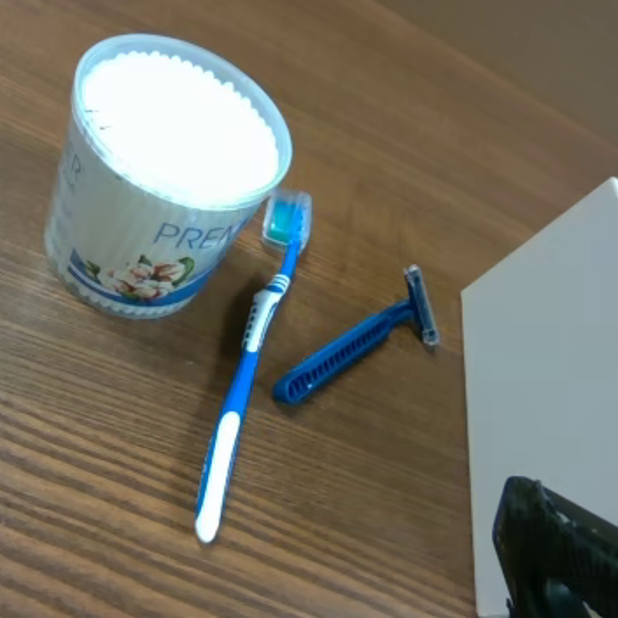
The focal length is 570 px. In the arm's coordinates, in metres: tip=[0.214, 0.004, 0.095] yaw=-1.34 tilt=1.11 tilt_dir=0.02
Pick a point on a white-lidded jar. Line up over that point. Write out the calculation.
White-lidded jar: at (139, 238)
Spot straight below the gripper: (85, 594)
Gap right in the image ≈ -0.008 m (as if seen from straight overhead; perspective puts the point's pixel right of the landing spot)
Gap up in the image ≈ 0.105 m
Image right, in the arm's axes = (cos(yaw), sin(yaw)) = (cos(-1.34), sin(-1.34)) = (0.229, -0.973)
Image up, in the arm's axes = (-sin(yaw), cos(yaw)) = (0.973, 0.229)
Move = gap right · image right + gap up · image up = -0.008 · (0.229, -0.973) + 0.105 · (0.973, 0.229) = (0.100, 0.032) m
New position = tip + move = (0.214, 0.004) + (0.100, 0.032) = (0.314, 0.036) m
Length of the move = √(0.100² + 0.032²) = 0.105 m
Already lined up (within 0.02 m)? 0.105 ≥ 0.02, so no
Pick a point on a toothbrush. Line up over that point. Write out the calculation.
Toothbrush: at (286, 231)
Spot straight below the gripper: (85, 594)
Gap right in the image ≈ 0.077 m
Gap up in the image ≈ 0.175 m
Image right, in the arm's axes = (cos(yaw), sin(yaw)) = (cos(-1.34), sin(-1.34)) = (0.229, -0.973)
Image up, in the arm's axes = (-sin(yaw), cos(yaw)) = (0.973, 0.229)
Move = gap right · image right + gap up · image up = 0.077 · (0.229, -0.973) + 0.175 · (0.973, 0.229) = (0.188, -0.035) m
New position = tip + move = (0.214, 0.004) + (0.188, -0.035) = (0.402, -0.031) m
Length of the move = √(0.188² + (-0.035)²) = 0.191 m
Already lined up (within 0.02 m)? 0.191 ≥ 0.02, so no
